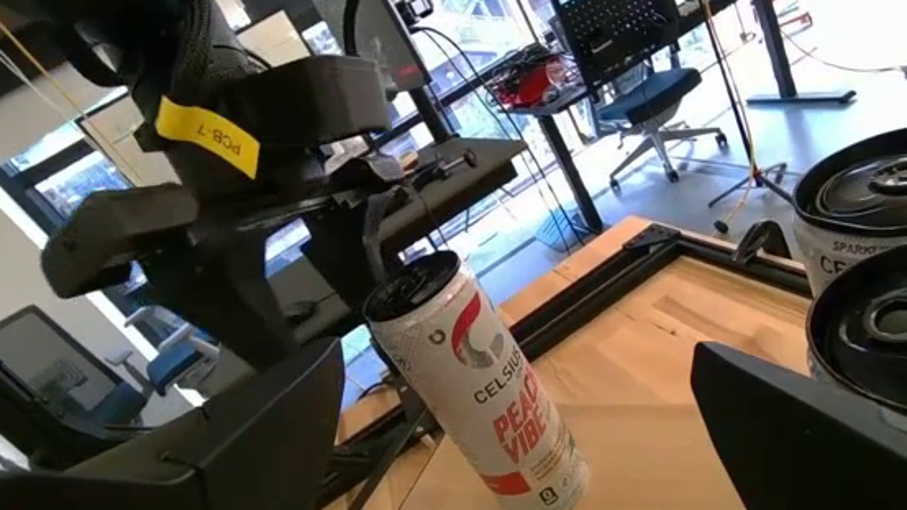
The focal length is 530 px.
gripper to the black-topped can at (902, 189) move?? left right up down fwd back
[millimeters]
Answer:
101 to the right, 26 up, 43 forward
